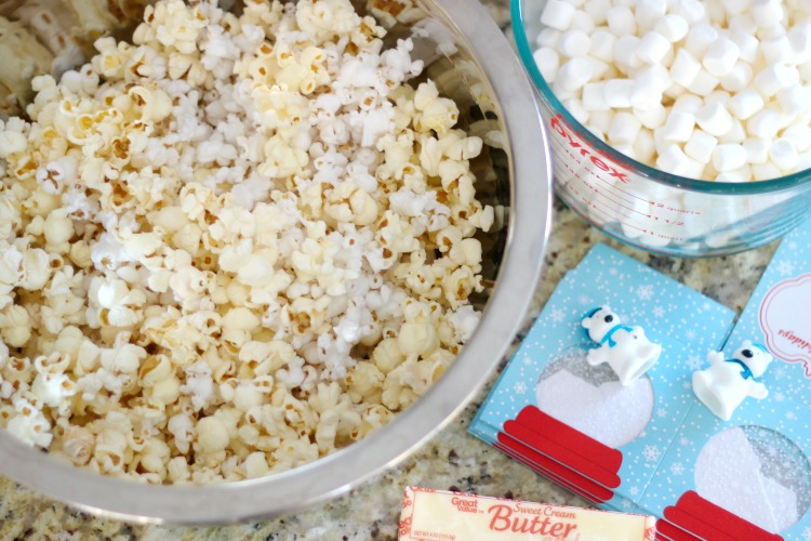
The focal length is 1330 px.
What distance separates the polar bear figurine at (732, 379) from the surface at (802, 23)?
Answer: Roughly 17.0 centimeters.
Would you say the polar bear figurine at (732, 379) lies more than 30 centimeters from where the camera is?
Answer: Yes.
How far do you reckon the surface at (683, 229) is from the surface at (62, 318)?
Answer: Roughly 29.3 centimeters.
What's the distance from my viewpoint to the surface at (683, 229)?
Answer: Roughly 63.0 centimeters.
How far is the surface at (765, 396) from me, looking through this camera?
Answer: Roughly 63.5 centimeters.
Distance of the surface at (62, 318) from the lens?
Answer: Roughly 61.1 centimeters.
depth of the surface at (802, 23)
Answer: Roughly 62.2 centimeters.
